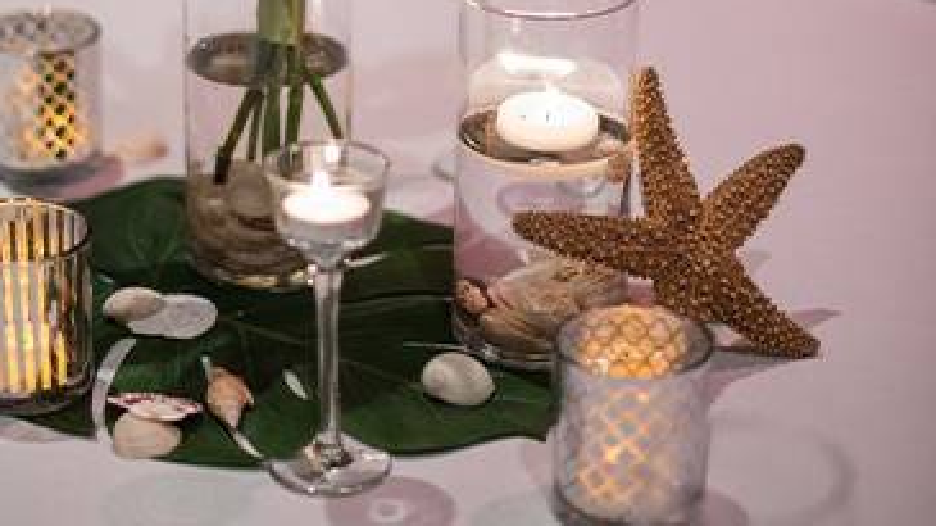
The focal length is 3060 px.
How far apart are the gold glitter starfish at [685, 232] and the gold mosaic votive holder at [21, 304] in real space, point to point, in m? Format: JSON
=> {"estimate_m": 0.32}
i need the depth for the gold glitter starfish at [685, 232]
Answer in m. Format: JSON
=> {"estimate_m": 1.48}
